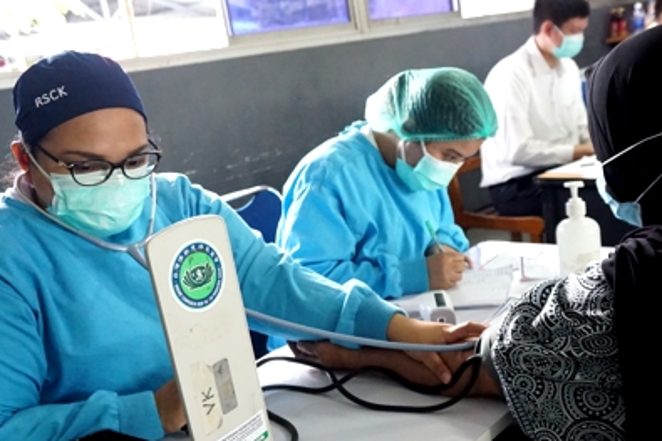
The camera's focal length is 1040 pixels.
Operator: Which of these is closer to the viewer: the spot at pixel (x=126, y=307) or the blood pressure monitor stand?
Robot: blood pressure monitor stand
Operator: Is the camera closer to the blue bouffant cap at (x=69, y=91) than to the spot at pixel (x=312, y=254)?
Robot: Yes
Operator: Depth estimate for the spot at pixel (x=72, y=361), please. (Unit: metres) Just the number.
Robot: 1.50
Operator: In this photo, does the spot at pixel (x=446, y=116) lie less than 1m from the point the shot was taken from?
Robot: No
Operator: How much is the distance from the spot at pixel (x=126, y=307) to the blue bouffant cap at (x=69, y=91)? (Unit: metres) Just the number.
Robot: 0.32
